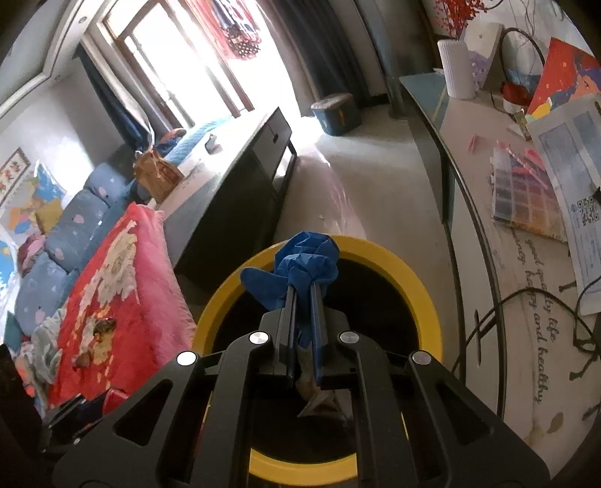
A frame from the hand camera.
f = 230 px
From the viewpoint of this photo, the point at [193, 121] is 2324 mm away.
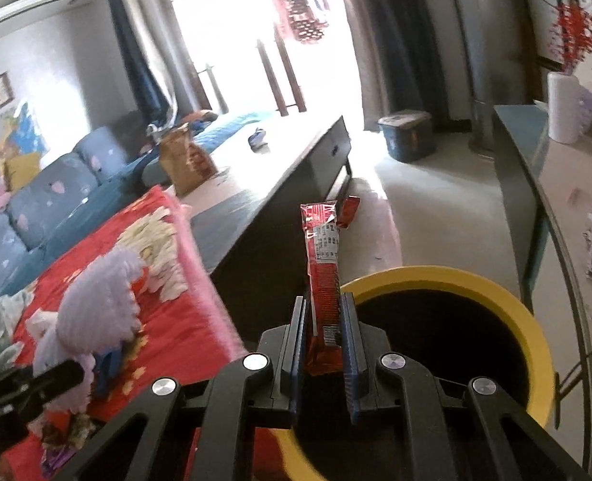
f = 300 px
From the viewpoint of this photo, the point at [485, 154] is 1402 mm away.
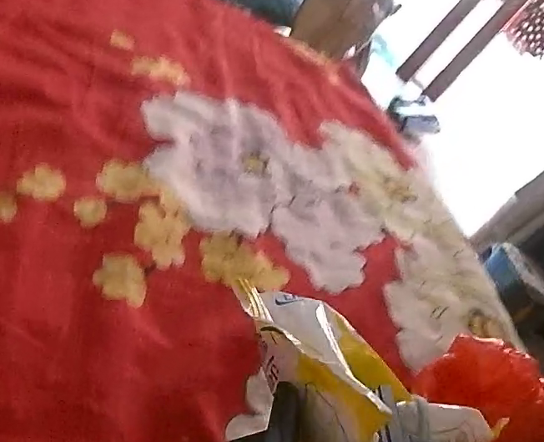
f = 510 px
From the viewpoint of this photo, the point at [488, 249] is 1951 mm away.
